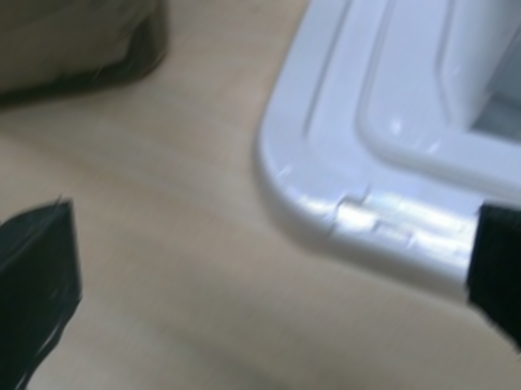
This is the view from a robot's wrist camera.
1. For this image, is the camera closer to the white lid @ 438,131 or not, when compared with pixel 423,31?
yes
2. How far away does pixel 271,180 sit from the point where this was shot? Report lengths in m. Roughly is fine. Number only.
0.15
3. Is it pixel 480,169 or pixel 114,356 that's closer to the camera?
pixel 114,356
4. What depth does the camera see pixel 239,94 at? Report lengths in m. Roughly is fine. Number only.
0.18
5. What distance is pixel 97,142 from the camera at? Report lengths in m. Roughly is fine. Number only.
0.17
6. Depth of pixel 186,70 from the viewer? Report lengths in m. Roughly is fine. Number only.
0.19
